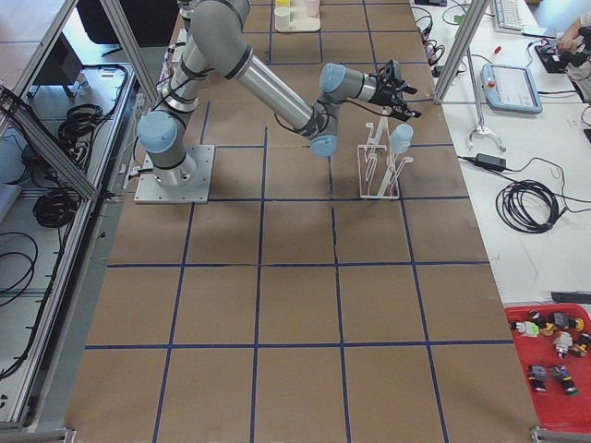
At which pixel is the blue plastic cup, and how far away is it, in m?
(401, 137), 1.121 m
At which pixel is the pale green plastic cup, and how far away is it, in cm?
(282, 17), 159.7 cm
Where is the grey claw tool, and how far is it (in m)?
(480, 130), 1.407 m
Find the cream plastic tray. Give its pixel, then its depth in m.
(289, 17), 1.607 m
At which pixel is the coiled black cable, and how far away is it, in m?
(526, 206), 1.230 m
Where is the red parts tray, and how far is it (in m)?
(553, 340), 1.001 m
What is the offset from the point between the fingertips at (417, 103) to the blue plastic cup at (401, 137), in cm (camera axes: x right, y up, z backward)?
-3.3, -9.3, -6.0
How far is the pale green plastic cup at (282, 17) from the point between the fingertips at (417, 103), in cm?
90.8
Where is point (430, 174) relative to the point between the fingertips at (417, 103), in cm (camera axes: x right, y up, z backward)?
10.5, -20.2, -16.3
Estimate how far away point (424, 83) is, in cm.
145.9
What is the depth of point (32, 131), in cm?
152.9
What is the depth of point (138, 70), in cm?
125.7
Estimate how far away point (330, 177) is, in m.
1.22
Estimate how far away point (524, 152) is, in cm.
136.9
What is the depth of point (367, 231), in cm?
111.7
